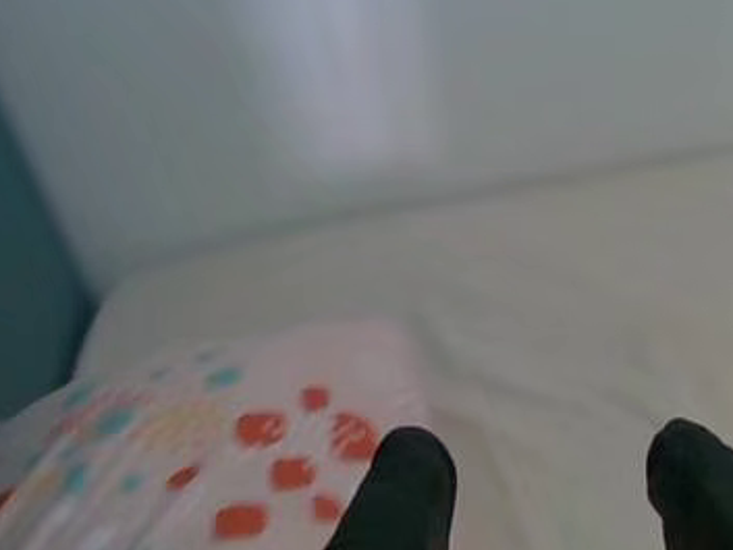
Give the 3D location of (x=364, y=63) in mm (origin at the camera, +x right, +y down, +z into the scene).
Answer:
(0, -224, 921)

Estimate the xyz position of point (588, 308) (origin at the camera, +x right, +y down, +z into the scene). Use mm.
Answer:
(206, 30, 764)

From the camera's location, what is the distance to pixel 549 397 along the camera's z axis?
671 millimetres

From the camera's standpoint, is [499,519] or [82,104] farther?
[82,104]

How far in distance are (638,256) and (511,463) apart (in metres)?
0.307

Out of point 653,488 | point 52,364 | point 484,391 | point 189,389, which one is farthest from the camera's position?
point 52,364

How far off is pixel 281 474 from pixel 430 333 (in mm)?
324

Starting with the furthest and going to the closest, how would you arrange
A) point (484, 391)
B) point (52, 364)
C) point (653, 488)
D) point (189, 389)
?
point (52, 364), point (484, 391), point (189, 389), point (653, 488)

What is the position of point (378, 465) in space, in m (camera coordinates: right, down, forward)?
(0.001, 0.021, 0.093)

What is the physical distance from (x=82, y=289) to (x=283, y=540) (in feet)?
2.001

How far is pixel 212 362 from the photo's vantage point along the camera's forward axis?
0.590 meters

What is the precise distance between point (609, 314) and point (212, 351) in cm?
35.7

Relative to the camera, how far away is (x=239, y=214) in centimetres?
97.3

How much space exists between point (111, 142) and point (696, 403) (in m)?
0.647

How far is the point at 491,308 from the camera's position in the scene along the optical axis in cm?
79.0

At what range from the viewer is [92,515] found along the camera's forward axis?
47.6 cm

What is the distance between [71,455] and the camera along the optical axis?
1.733 ft

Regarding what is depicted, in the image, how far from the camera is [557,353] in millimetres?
718

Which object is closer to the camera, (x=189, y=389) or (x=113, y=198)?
(x=189, y=389)

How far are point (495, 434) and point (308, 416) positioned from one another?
7.20 inches

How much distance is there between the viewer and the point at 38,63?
902 mm

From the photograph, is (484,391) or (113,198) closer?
(484,391)

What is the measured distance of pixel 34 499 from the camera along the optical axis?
1.666ft
